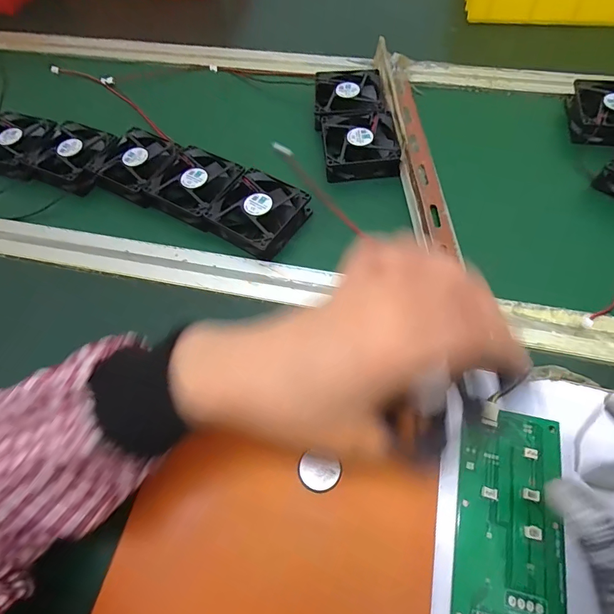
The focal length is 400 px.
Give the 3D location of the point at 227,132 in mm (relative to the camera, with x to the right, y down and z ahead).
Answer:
(-113, -247, 572)

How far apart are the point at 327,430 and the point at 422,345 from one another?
6.0cm

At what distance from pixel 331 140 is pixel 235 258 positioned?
0.589ft

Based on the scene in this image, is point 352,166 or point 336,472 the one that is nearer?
point 336,472

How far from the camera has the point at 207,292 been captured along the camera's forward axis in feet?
1.216

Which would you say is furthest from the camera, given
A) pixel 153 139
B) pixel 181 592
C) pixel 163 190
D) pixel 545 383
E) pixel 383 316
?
pixel 153 139

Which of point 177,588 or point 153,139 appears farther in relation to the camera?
point 153,139

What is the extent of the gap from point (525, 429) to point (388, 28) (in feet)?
2.022

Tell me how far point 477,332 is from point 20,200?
542mm

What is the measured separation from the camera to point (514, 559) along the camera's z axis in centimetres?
25.2

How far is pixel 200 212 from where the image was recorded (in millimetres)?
402

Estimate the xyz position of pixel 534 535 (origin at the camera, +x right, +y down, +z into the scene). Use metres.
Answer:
(0.143, 0.143, 0.253)

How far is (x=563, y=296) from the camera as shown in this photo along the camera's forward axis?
503mm

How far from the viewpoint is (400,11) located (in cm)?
61.1

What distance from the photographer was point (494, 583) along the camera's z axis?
0.247 metres

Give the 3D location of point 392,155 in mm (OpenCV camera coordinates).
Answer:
(90, -160, 425)

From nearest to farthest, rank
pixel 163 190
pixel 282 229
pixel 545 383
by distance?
1. pixel 545 383
2. pixel 282 229
3. pixel 163 190

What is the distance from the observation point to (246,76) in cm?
54.4

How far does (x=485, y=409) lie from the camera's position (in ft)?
0.958

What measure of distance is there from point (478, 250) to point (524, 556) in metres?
0.388

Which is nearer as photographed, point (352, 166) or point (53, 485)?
point (53, 485)

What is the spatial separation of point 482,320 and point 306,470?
0.166 m

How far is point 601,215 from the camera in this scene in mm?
475
